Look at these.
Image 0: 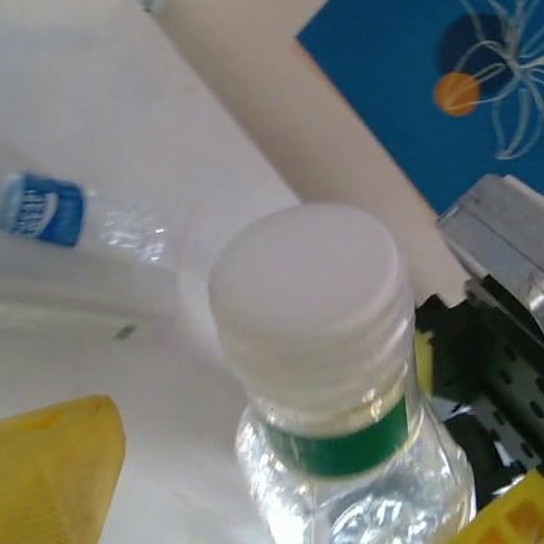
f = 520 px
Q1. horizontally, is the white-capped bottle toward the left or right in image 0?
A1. left

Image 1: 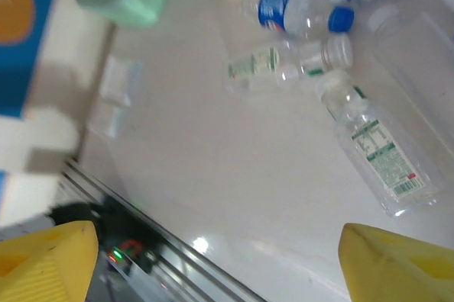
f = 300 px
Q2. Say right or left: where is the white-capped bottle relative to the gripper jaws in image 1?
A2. right

